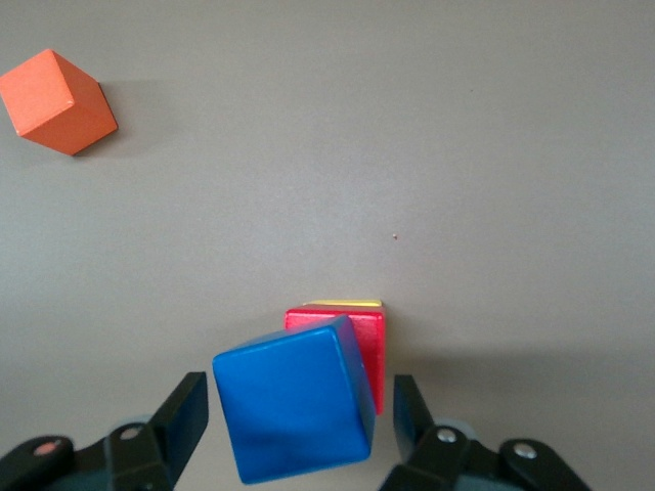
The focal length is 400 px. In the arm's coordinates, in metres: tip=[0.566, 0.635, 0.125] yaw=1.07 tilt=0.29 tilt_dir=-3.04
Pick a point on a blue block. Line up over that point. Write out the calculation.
Blue block: at (294, 389)
Spot straight below the gripper: (304, 391)
Error right in the image ≈ 0.003 m
Error up in the image ≈ 0.007 m
Image right, in the arm's axes = (cos(yaw), sin(yaw)) = (cos(1.07), sin(1.07)) = (0.480, 0.877)
Image up, in the arm's axes = (-sin(yaw), cos(yaw)) = (-0.877, 0.480)
Move = error right × image right + error up × image up = 0.003 × (0.480, 0.877) + 0.007 × (-0.877, 0.480) = (-0.005, 0.006) m
Goal = tip + move = (0.566, 0.635) + (-0.005, 0.006) = (0.561, 0.641) m
Distance to move = √((-0.005)² + 0.006²) = 0.008 m
Lined up before the move (within 0.02 m)? 0.008 < 0.02, so yes
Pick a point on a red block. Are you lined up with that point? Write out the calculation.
Red block: at (366, 319)
Spot straight below the gripper: (304, 391)
Error right in the image ≈ 0.025 m
Error up in the image ≈ 0.027 m
Image right, in the arm's axes = (cos(yaw), sin(yaw)) = (cos(1.07), sin(1.07)) = (0.480, 0.877)
Image up, in the arm's axes = (-sin(yaw), cos(yaw)) = (-0.877, 0.480)
Move = error right × image right + error up × image up = 0.025 × (0.480, 0.877) + 0.027 × (-0.877, 0.480) = (-0.012, 0.035) m
Goal = tip + move = (0.566, 0.635) + (-0.012, 0.035) = (0.554, 0.670) m
Distance to move = √((-0.012)² + 0.035²) = 0.037 m
Lined up (within 0.02 m)? 0.037 ≥ 0.02, so no
